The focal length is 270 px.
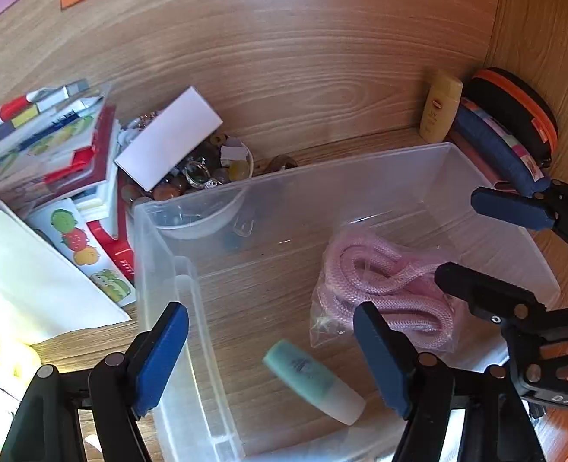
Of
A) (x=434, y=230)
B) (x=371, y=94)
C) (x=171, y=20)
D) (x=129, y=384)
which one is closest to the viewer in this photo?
(x=129, y=384)

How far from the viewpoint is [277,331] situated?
0.176m

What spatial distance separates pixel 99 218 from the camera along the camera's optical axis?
0.434 ft

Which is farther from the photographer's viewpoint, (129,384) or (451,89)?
(451,89)

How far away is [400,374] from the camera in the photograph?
66 millimetres

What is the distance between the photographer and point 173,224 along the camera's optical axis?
165mm

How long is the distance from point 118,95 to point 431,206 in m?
0.306

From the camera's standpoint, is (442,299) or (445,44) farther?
(445,44)

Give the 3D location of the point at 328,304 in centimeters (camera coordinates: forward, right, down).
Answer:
(16.0, 2.8, 4.5)

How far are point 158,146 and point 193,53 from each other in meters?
0.093

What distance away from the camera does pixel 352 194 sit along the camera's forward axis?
0.201m

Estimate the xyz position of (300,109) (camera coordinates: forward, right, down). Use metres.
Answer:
(0.257, 0.018, -0.126)

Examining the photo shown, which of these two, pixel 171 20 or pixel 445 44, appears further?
pixel 445 44

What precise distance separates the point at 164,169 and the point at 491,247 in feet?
0.853

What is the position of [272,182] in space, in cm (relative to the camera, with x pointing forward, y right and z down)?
(16.5, -0.7, -3.1)

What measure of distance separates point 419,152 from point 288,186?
0.365ft

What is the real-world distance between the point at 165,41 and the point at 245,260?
192 mm

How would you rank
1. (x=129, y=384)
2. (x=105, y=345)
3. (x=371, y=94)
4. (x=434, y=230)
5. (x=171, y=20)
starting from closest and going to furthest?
1. (x=129, y=384)
2. (x=171, y=20)
3. (x=105, y=345)
4. (x=434, y=230)
5. (x=371, y=94)

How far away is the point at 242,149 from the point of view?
202 millimetres

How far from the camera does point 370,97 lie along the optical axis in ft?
0.904

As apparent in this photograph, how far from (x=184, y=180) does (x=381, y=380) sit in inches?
6.57

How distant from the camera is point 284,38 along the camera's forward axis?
0.191 metres

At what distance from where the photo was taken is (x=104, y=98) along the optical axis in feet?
0.377
